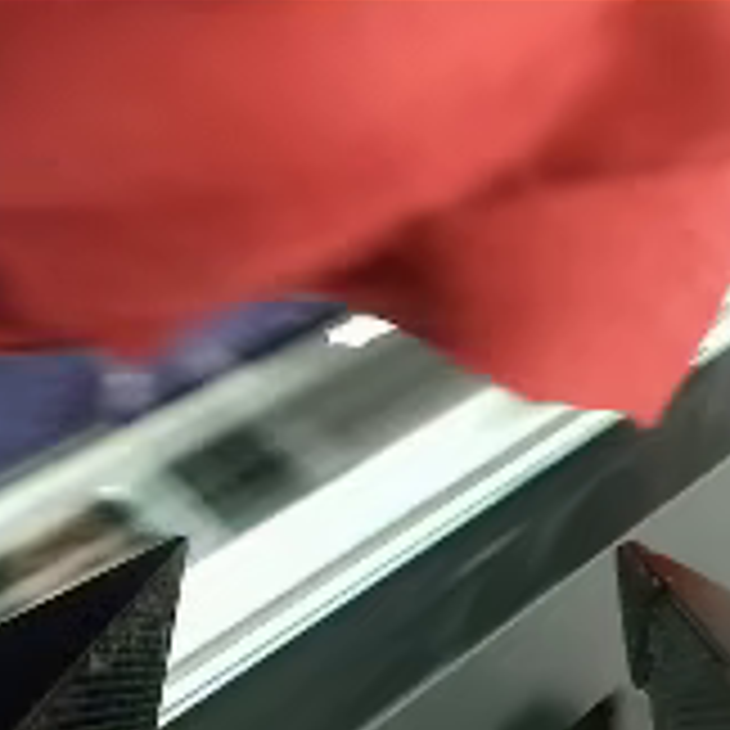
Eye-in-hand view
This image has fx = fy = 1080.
What's the depth of pixel (286, 367) in this frame? No need to be exact. 248 mm
How far from the camera would you say pixel (47, 344) is? No need to be exact. 209 mm
Camera distance of pixel (128, 479)? No need to be exact. 234 mm
Is pixel (200, 344) more remote from the camera than pixel (2, 254)? (Y/N) Y
What is the Euclidean distance between pixel (101, 344) and pixel (200, 344)? No need to be exact. 23 mm
Estimate how far from the lens pixel (101, 344) is. No need to be exact. 216 mm
